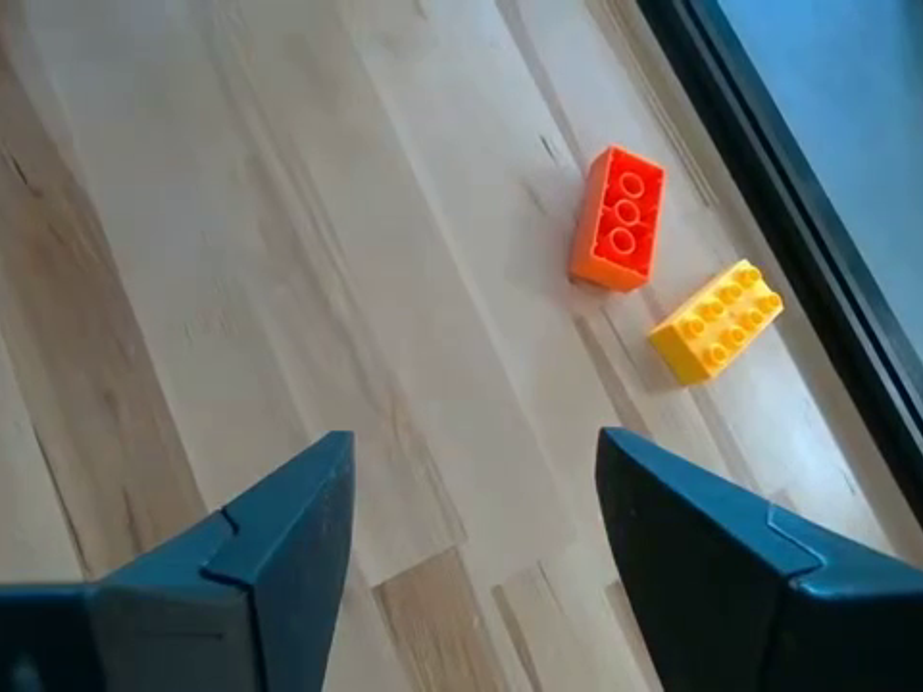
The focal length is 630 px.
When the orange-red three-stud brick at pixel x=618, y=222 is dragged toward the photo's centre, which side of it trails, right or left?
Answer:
right
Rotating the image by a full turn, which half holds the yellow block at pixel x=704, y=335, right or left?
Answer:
right
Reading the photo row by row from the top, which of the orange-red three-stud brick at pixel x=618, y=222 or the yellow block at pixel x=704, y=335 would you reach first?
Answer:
the orange-red three-stud brick
